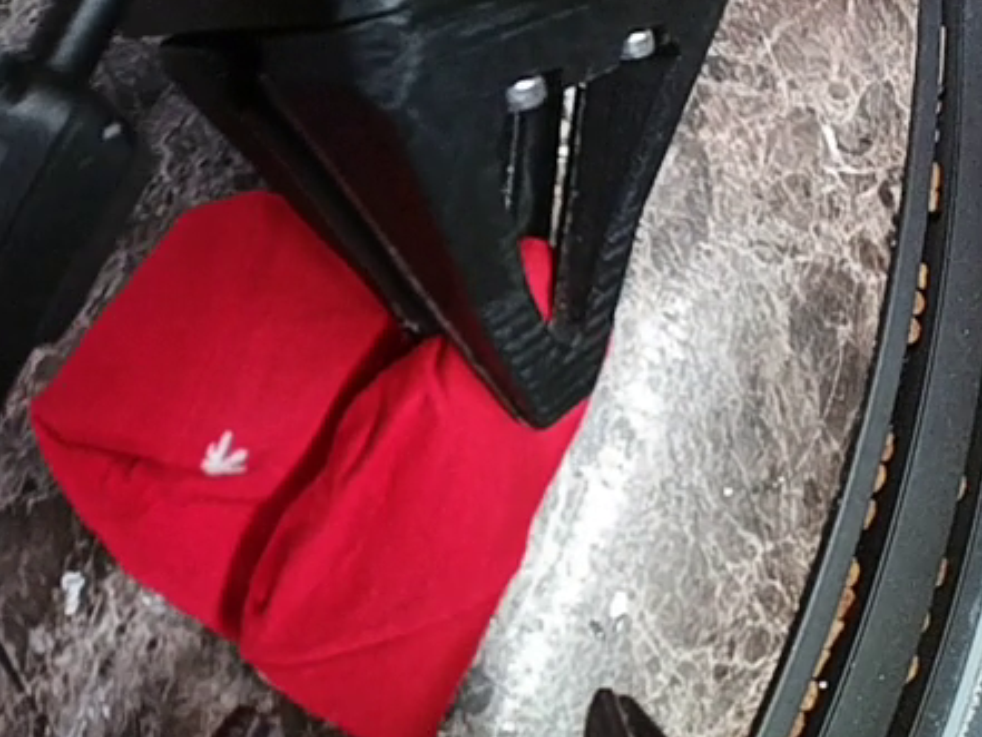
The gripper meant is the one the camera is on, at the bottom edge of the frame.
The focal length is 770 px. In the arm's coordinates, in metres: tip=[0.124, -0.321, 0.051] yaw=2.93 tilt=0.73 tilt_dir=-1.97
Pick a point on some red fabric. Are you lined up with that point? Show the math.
Red fabric: pixel (355, 562)
Going straight down, the gripper lands at: (416, 710)
Gap right in the image ≈ -0.009 m
Gap up in the image ≈ 0.024 m
Image right, in the arm's axes = (cos(yaw), sin(yaw)) = (cos(2.93), sin(2.93)) = (-0.978, 0.210)
Image up, in the arm's axes = (-sin(yaw), cos(yaw)) = (-0.210, -0.978)
Move = gap right * image right + gap up * image up = -0.009 * (-0.978, 0.210) + 0.024 * (-0.210, -0.978) = (0.004, -0.025) m
New position = tip + move = (0.124, -0.321) + (0.004, -0.025) = (0.128, -0.346) m
Distance to move = sqrt(0.004^2 + (-0.025)^2) = 0.025 m
Lined up (within 0.02 m)? 0.025 >= 0.02, so no
